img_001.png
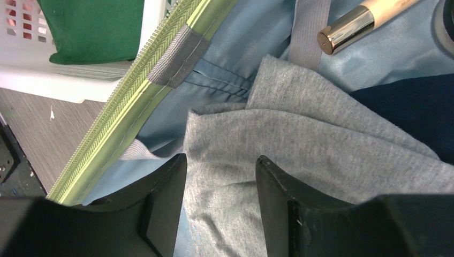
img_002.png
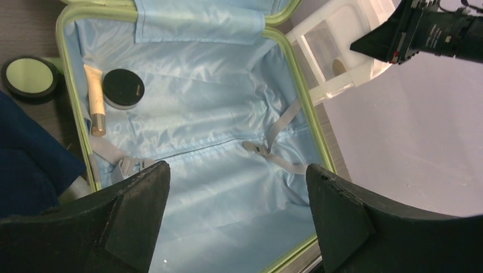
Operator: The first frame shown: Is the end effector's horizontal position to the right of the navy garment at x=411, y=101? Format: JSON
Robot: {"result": false}
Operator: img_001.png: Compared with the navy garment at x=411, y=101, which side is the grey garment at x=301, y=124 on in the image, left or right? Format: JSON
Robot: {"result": "left"}
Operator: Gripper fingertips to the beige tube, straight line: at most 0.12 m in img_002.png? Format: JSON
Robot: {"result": false}
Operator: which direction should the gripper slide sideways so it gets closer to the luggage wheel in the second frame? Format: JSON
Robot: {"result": "left"}
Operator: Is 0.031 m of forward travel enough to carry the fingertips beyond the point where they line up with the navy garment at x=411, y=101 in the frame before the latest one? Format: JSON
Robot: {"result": true}
